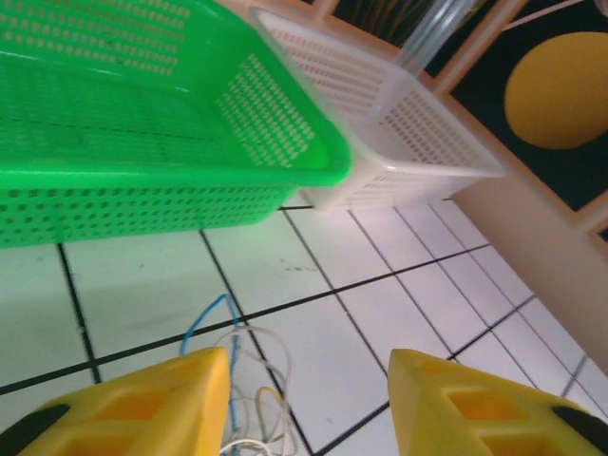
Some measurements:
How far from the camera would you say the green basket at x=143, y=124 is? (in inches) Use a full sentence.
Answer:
The green basket at x=143, y=124 sits 13.5 inches from the camera.
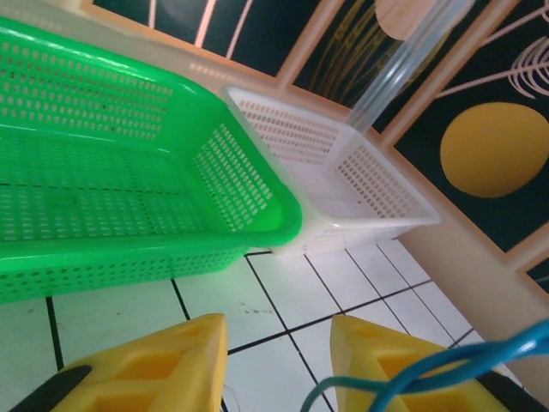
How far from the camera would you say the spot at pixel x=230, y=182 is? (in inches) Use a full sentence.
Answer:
The spot at pixel x=230, y=182 sits 15.6 inches from the camera.
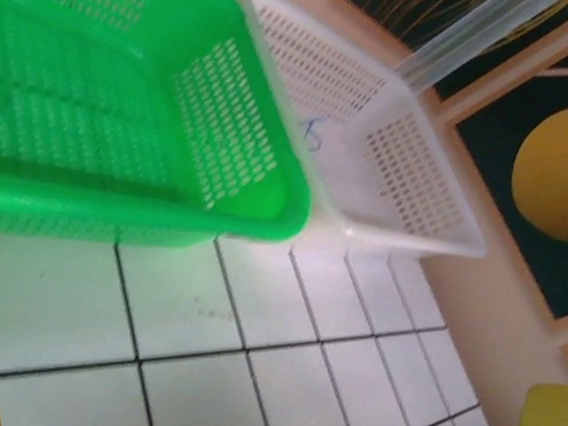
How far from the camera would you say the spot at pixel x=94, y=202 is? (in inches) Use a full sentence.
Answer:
The spot at pixel x=94, y=202 sits 9.0 inches from the camera.
